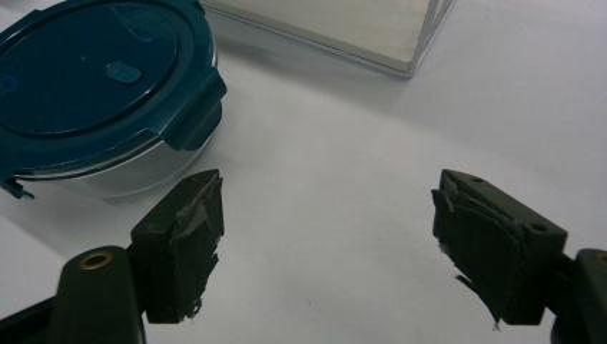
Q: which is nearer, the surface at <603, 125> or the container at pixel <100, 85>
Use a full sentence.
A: Comparing the surface at <603, 125> and the container at pixel <100, 85>, the smaller distance from the camera belongs to the container at pixel <100, 85>.
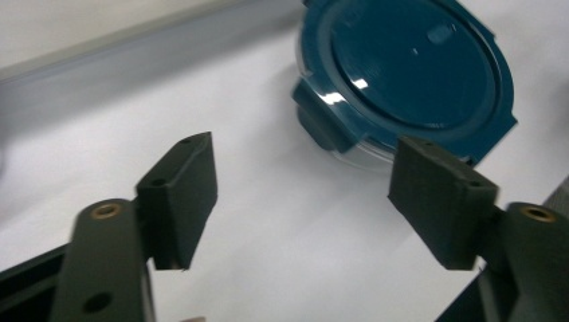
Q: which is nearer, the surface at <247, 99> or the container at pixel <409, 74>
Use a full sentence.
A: Comparing the surface at <247, 99> and the container at pixel <409, 74>, the smaller distance from the camera belongs to the container at pixel <409, 74>.
